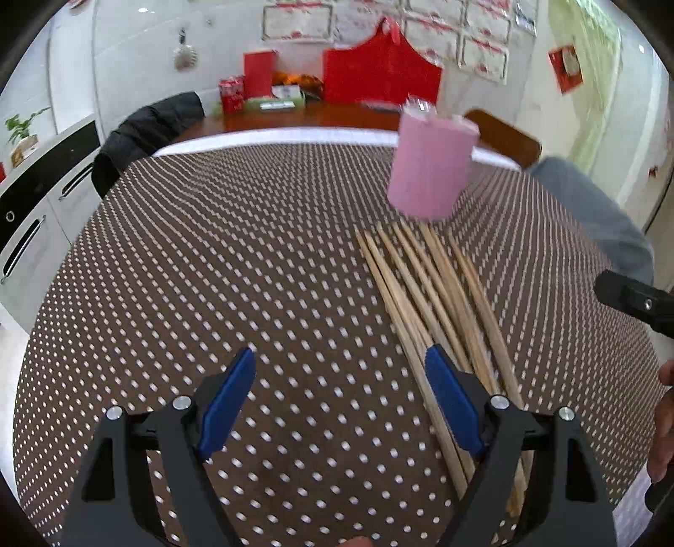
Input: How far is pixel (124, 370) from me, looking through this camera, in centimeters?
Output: 12.7
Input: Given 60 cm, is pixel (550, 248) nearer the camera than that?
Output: yes
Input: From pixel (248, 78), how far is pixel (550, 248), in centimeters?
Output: 96.2
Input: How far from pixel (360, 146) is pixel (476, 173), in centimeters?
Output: 21.0
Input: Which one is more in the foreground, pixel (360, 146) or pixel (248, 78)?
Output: pixel (360, 146)
